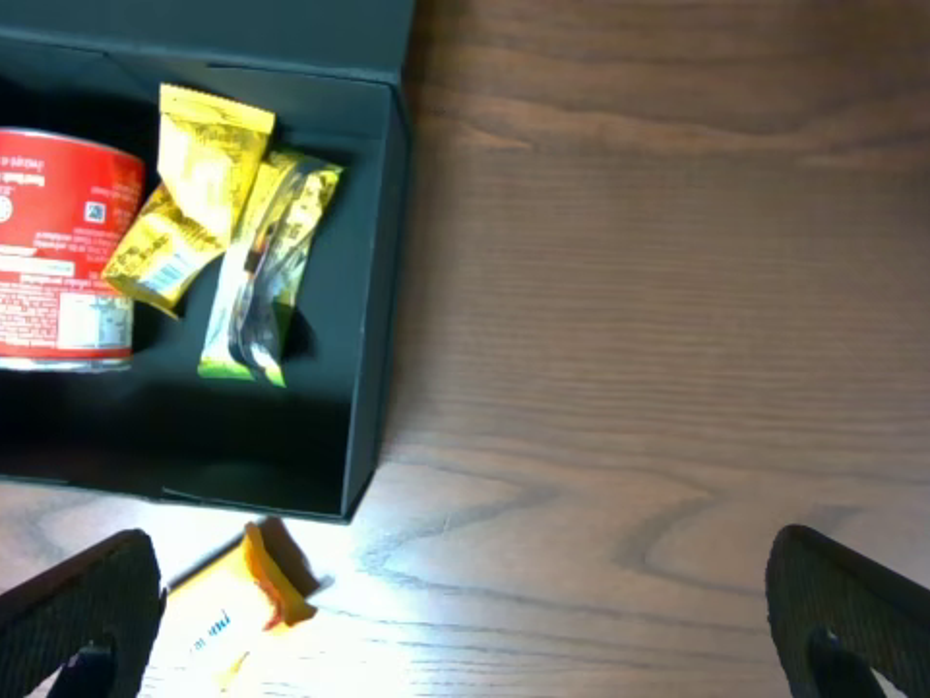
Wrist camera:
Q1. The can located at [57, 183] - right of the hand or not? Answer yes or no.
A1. no

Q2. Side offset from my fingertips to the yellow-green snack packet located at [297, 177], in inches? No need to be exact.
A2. 3 in to the left

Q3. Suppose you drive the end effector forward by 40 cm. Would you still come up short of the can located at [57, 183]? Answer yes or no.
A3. no

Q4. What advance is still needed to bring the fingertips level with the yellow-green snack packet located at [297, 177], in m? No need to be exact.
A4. 0.23 m

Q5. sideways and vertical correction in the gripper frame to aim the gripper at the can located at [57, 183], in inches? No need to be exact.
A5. 7 in to the left; 1 in up

